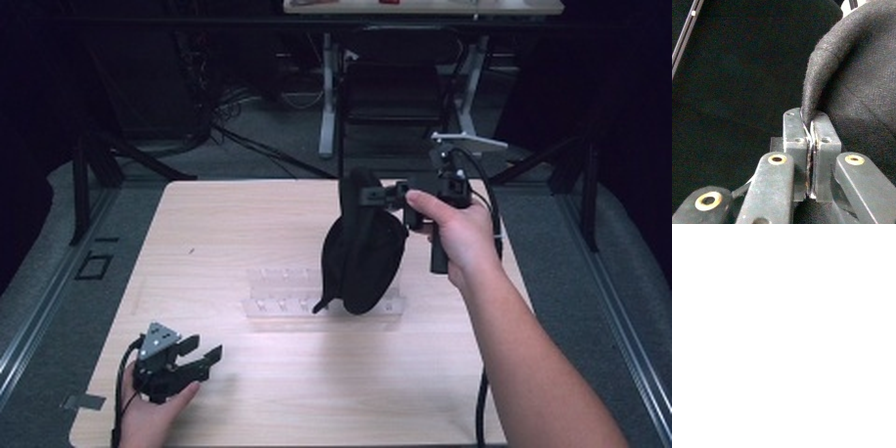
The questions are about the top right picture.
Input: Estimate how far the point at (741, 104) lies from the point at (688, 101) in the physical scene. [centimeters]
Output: 28.3 centimeters
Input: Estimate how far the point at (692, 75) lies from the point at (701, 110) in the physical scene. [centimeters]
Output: 19.0 centimeters
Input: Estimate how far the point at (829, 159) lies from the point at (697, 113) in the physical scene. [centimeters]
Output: 115.0 centimeters
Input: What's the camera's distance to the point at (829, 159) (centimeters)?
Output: 8.4 centimeters
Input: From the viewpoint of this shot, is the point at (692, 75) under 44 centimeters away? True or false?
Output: false
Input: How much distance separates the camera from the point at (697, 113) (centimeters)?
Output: 113.0 centimeters
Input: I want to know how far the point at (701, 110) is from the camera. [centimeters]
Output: 113.8 centimeters
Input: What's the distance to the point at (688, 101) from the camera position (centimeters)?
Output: 109.7 centimeters
